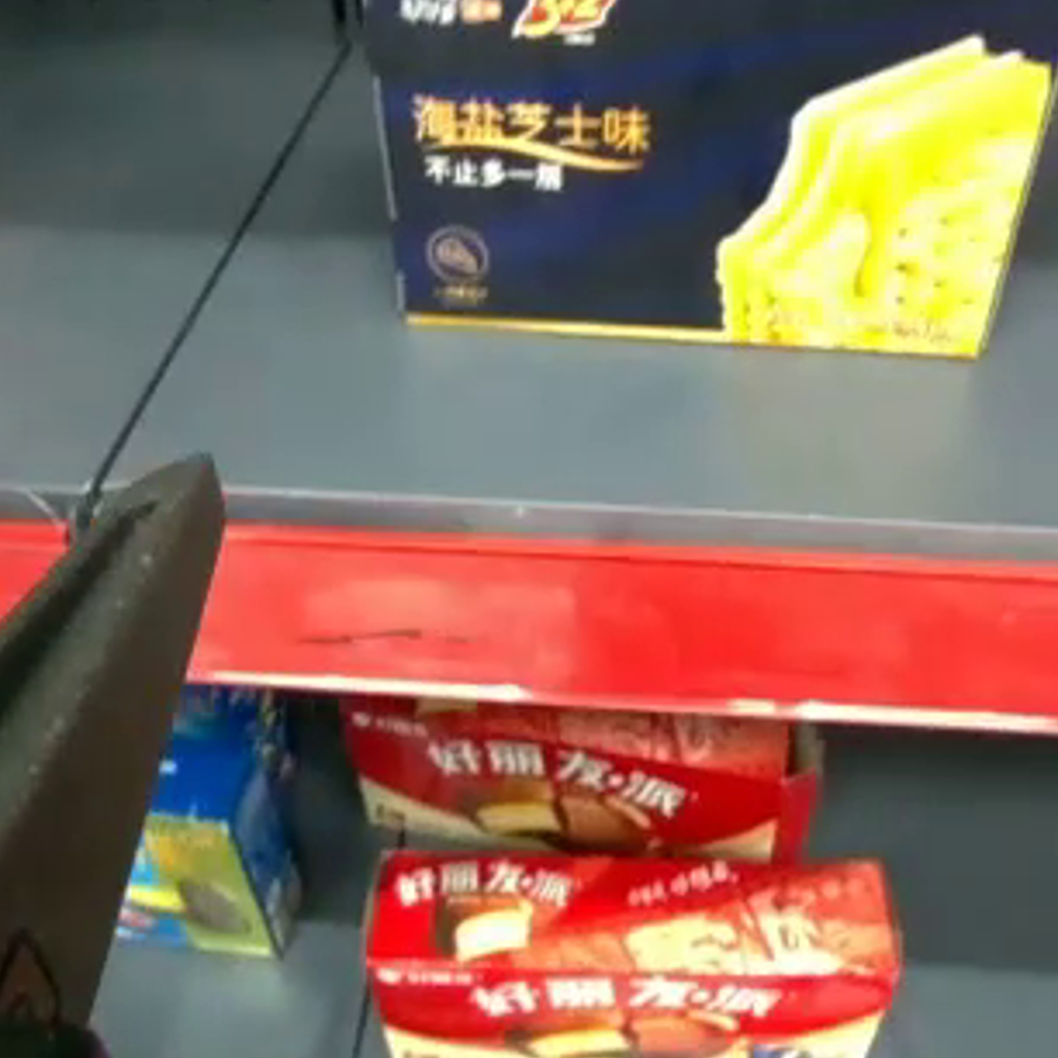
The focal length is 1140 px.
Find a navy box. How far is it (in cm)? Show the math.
Pixel: (713, 101)
Opposite edges: (385, 133), (1042, 133)
Size in the image = 1042 - 385 = 657 px
Physical size ≈ 16.1 cm
Distance = focal length × physical size / size in the image = 1140 × 16.1 / 657 = 27.9 cm
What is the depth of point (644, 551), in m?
0.270
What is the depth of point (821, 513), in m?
0.272
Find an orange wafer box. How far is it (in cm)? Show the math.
Pixel: (554, 962)
Opposite edges: (367, 959), (896, 971)
Size in the image = √((896 - 367)² + (971 - 959)²) = 529 px
Physical size ≈ 23.8 cm
Distance = focal length × physical size / size in the image = 1140 × 23.8 / 529 = 51.3 cm
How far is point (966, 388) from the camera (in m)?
0.308
